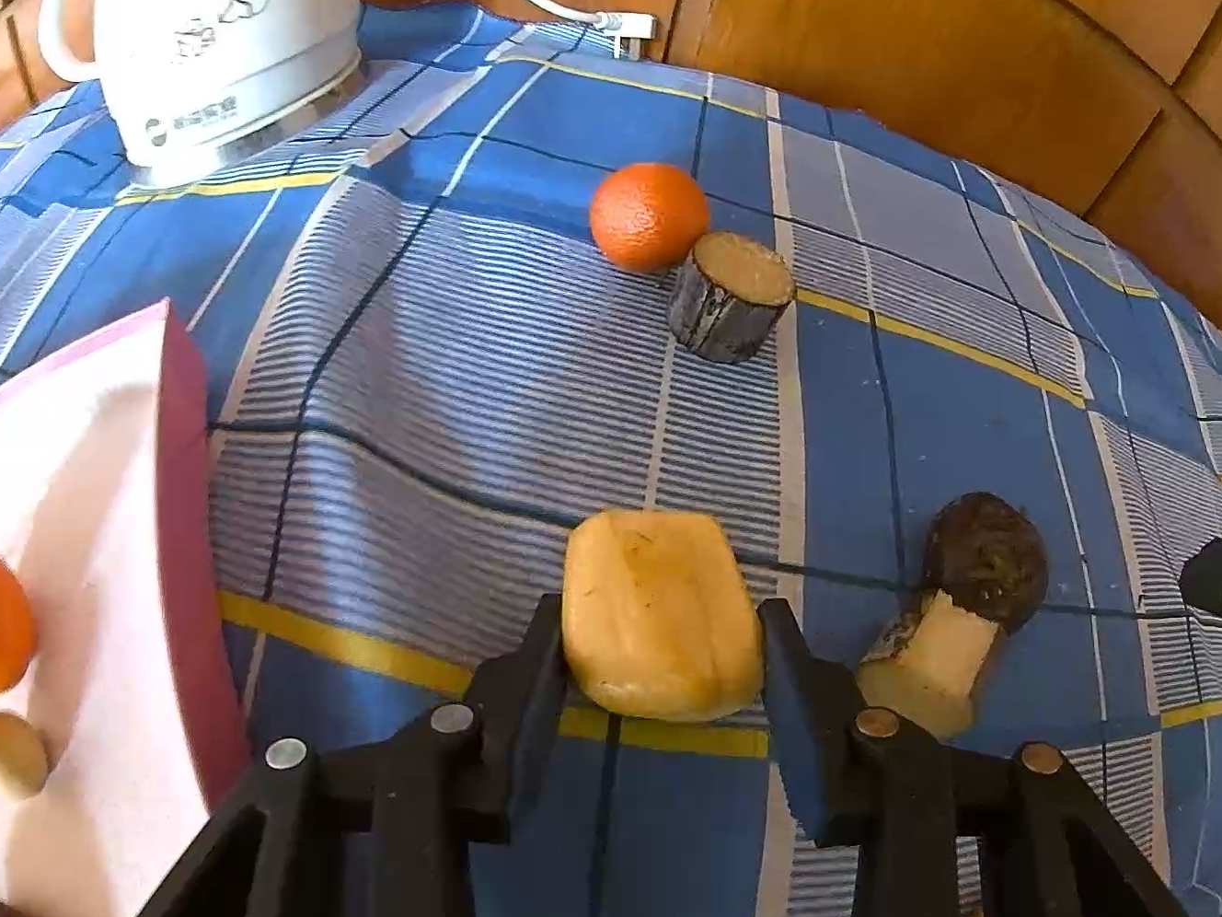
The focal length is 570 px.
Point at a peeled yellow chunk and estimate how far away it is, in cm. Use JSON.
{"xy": [663, 638], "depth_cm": 9.4}
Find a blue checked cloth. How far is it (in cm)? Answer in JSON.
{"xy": [438, 381], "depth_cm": 14.3}
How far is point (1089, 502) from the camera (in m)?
0.191
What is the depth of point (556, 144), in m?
0.215
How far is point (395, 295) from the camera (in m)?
0.151
